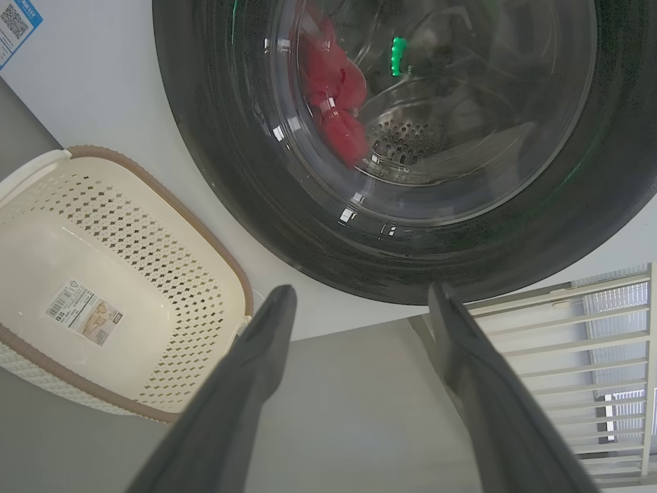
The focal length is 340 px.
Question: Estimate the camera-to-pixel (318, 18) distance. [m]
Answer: 0.359 metres

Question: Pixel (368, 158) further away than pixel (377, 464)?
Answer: no

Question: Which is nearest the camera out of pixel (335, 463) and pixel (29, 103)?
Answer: pixel (29, 103)

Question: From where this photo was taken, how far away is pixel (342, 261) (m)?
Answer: 0.385 metres

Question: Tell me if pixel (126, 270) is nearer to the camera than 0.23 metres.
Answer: no

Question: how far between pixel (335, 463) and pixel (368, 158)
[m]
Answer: 0.688 metres

